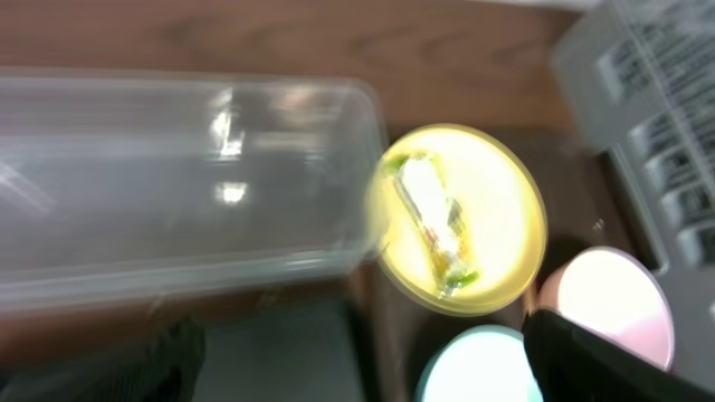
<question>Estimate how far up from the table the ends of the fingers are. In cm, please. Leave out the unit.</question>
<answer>22.5</answer>
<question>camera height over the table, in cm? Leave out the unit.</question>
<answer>32.4</answer>
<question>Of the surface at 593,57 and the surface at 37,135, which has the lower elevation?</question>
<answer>surface at 37,135</answer>
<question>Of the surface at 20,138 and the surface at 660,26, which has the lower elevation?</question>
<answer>surface at 20,138</answer>
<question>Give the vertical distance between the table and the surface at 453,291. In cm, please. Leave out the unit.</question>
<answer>0.0</answer>
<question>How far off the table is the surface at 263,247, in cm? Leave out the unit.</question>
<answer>0.0</answer>
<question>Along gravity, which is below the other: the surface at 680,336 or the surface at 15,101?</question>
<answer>surface at 680,336</answer>
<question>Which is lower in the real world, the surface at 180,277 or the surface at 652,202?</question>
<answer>surface at 180,277</answer>
